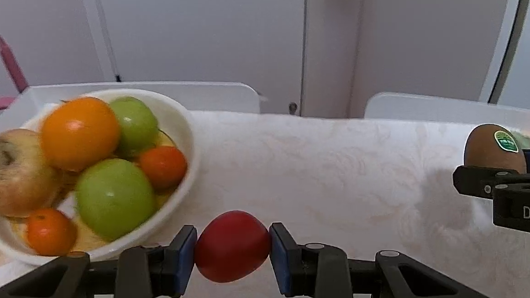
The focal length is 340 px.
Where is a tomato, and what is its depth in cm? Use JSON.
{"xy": [234, 244], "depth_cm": 13.7}
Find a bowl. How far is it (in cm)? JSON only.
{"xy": [173, 118], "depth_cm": 30.2}
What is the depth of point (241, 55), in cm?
123.8
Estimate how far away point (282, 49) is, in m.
1.196
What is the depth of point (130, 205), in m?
0.207
